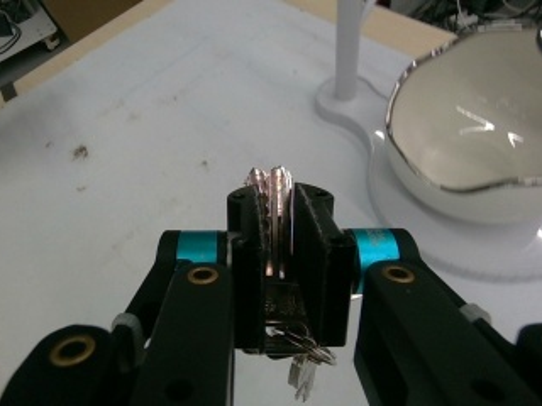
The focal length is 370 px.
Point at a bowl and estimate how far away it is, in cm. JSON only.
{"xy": [492, 115], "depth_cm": 28.8}
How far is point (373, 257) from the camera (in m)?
0.08
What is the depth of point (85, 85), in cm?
49.6
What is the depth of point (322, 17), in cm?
46.6
